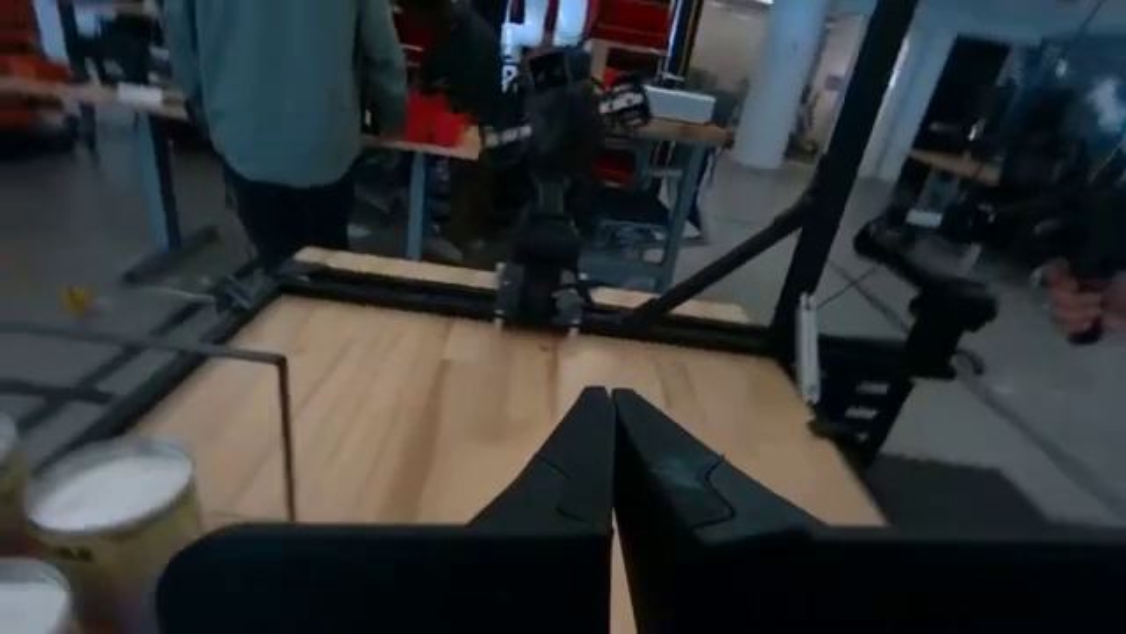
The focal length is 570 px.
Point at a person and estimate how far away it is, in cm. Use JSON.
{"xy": [280, 88], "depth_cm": 170.5}
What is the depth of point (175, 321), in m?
2.29
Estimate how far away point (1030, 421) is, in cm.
260.9
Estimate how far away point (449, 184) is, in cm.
340.5
